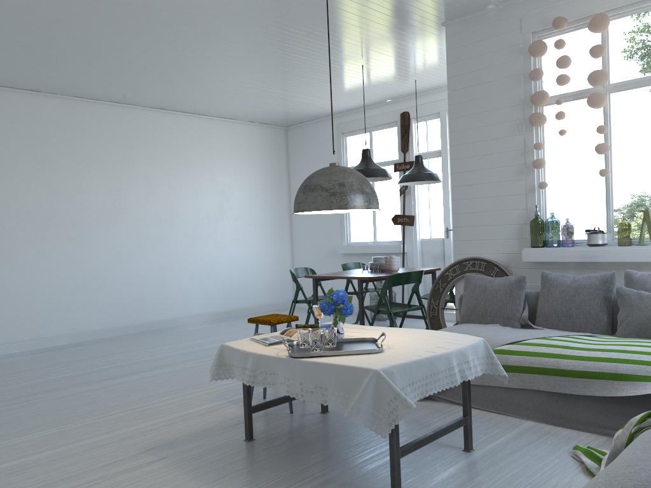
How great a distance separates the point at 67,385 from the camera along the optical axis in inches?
230

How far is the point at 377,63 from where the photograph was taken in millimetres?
7437

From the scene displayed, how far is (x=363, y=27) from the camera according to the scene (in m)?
6.11

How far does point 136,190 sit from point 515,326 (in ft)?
21.4

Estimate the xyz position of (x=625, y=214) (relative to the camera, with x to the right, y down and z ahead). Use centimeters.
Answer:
(268, -36, 504)

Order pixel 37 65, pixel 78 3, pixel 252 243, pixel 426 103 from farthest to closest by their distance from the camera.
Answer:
1. pixel 252 243
2. pixel 426 103
3. pixel 37 65
4. pixel 78 3

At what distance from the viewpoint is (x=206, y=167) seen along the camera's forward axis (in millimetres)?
10115

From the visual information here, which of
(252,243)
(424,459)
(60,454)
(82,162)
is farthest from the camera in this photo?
(252,243)

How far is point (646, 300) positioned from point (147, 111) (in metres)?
7.82

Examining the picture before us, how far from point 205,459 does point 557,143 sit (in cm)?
423

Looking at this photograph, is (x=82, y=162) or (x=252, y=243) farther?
(x=252, y=243)

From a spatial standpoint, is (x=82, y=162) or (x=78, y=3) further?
(x=82, y=162)

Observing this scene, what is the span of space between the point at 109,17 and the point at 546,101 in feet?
14.2

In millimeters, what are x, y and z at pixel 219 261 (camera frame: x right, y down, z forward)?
(-1942, 132, 10278)

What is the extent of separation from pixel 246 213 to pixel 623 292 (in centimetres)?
745

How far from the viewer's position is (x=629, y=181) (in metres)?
5.00

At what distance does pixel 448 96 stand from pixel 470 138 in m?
0.55

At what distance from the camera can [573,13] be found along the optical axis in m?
5.18

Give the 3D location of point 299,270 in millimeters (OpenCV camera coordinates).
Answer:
(-367, 230, 8043)

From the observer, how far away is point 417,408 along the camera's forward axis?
15.0ft

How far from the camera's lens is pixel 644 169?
193 inches

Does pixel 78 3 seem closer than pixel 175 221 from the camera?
Yes

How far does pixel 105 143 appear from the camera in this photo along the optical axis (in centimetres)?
878
